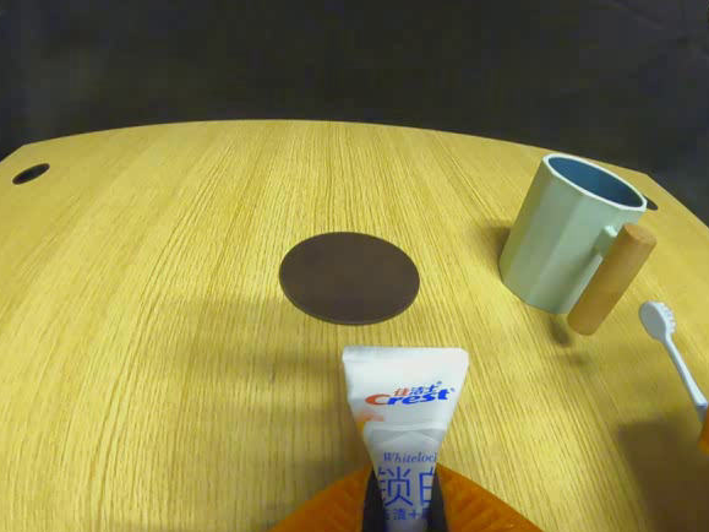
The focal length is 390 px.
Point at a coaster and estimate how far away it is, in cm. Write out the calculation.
Pixel: (349, 277)
Endpoints: (279, 278), (420, 278)
Span in the image = 420 - 279 = 141 px
Real span ~ 10.0 cm
Distance from the camera = focal length * real span / span in the image = 390 * 10.0 / 141 = 27.7 cm
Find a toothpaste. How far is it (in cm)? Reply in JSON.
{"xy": [403, 411], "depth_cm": 12.4}
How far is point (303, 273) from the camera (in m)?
0.264
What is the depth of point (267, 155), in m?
0.390
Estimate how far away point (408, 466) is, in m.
0.115
